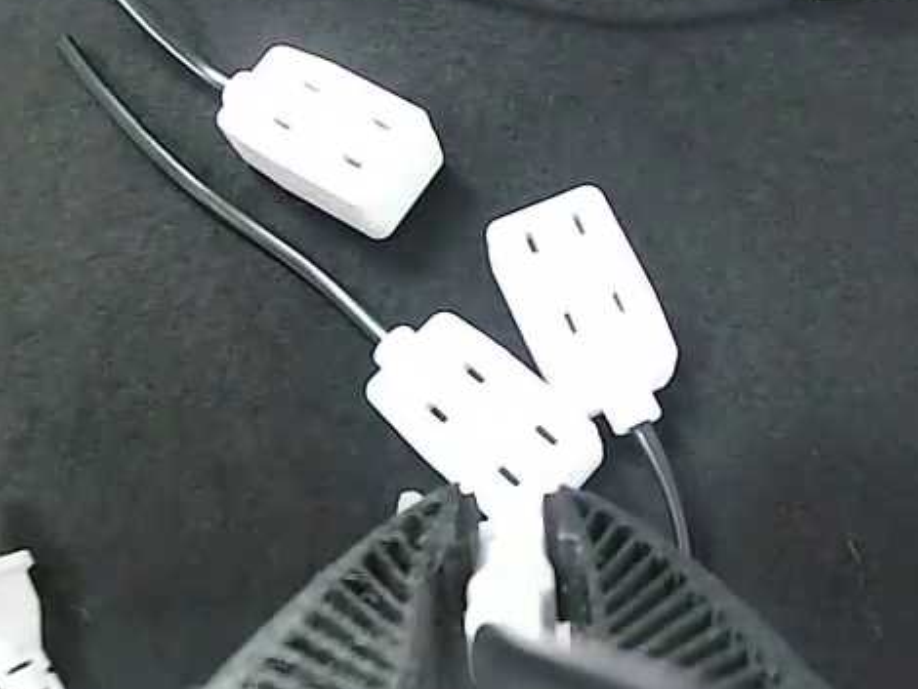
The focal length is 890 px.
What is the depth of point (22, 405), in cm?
21.4
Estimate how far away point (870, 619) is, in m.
0.19
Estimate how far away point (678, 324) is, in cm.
21.3
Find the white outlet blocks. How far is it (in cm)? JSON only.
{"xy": [331, 139], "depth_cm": 20.7}
